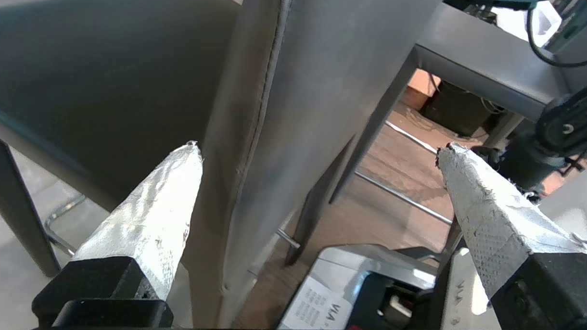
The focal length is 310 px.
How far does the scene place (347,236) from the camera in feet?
3.384

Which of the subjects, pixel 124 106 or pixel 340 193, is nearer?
pixel 124 106

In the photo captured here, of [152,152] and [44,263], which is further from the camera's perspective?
[44,263]

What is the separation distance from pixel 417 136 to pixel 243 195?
1.549 metres

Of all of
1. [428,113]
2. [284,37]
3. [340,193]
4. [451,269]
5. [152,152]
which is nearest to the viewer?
[284,37]

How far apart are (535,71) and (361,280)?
0.644 m

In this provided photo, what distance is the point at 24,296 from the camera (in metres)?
0.682

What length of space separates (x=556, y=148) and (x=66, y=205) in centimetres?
111.6

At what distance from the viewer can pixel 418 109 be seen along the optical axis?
1.640 m

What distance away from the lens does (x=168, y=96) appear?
363 mm

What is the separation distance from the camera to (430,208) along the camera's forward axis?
4.054 ft

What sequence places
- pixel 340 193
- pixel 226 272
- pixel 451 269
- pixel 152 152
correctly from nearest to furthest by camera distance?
pixel 226 272
pixel 152 152
pixel 451 269
pixel 340 193

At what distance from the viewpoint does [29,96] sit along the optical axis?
0.315m

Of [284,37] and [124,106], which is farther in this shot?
[124,106]

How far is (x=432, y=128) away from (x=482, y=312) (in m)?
1.468

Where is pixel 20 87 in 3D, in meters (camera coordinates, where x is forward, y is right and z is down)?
(0.320, -0.283, -0.080)

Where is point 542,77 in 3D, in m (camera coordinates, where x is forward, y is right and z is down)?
(0.720, 0.582, -0.204)

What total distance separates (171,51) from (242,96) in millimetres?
344

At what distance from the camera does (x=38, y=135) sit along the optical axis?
28.8 centimetres

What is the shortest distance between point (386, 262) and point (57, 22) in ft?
2.286

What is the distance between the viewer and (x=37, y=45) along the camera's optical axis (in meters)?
0.369

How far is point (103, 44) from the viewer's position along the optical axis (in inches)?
15.73

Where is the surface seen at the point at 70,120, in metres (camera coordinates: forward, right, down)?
(0.308, -0.222, -0.045)
